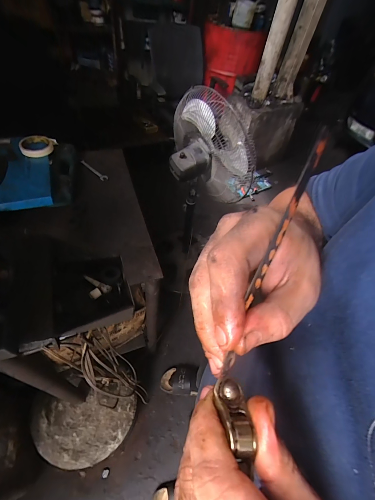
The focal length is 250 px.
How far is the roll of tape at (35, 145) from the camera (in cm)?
77.4
